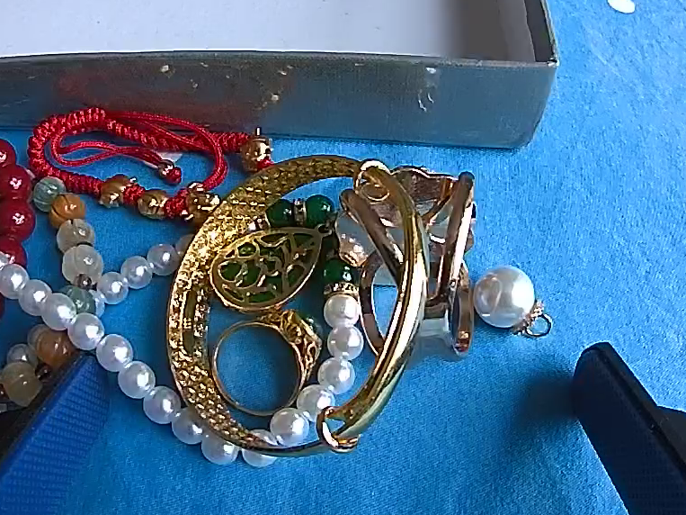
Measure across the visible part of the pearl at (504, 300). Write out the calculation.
Real span: about 1.4 cm
Edges: (504, 266), (504, 328)
Span in the image = 328 - 266 = 62 px
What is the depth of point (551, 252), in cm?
13.2
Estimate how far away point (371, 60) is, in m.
0.126
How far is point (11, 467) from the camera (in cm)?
6.5
